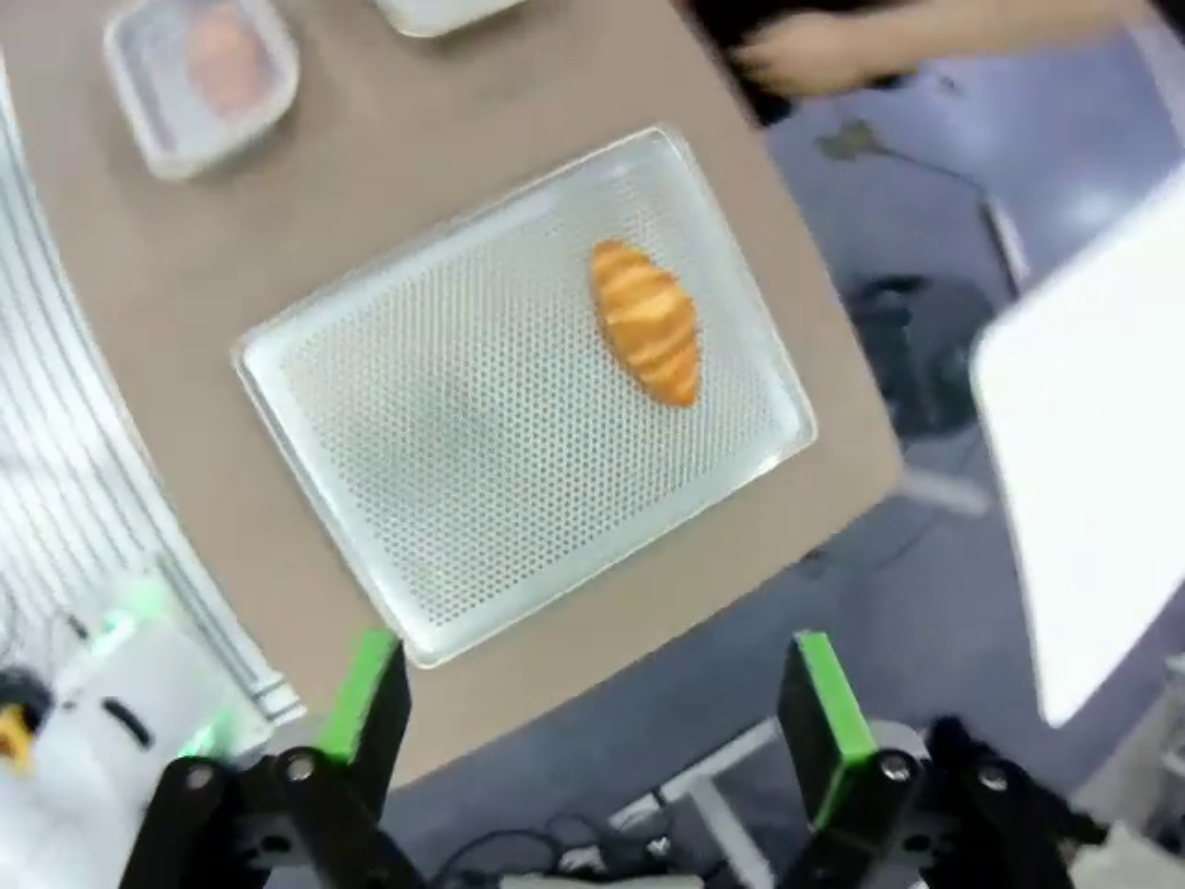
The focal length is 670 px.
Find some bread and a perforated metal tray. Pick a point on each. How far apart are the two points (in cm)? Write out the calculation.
Bread: pixel (643, 306), depth ≈ 49.6 cm
Perforated metal tray: pixel (450, 408), depth ≈ 51.9 cm
Difference in the image plane ≈ 16.8 cm
Depth difference = 51.9 - 49.6 = 2.3 cm
Total distance = sqrt(difference in the image plane^2 + depth difference^2) = sqrt(16.8^2 + 2.3^2) = 17.0 cm
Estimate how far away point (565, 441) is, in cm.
54.3
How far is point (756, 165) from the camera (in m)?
0.552
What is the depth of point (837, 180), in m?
1.532
